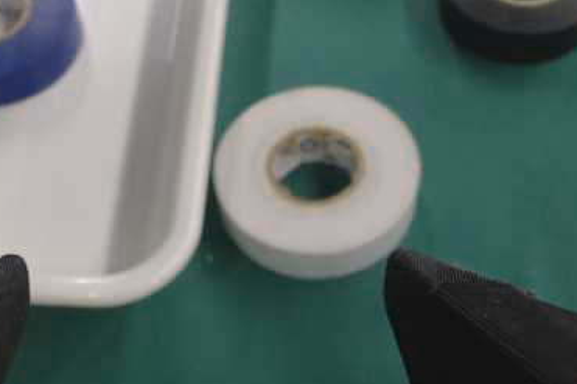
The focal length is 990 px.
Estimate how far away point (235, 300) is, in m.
0.362
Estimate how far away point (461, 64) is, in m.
0.409
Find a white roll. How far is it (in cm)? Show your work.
Pixel: (305, 238)
Edge pixels: (221, 207), (419, 157)
Apparent size = √((419 − 221)² + (207 − 157)²) = 204 px
Physical size ≈ 7.5 cm
Distance = focal length × physical size / apparent size = 990 × 7.5 / 204 = 36.4 cm
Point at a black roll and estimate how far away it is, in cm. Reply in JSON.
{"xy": [503, 27], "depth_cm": 39.5}
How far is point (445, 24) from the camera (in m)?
0.418
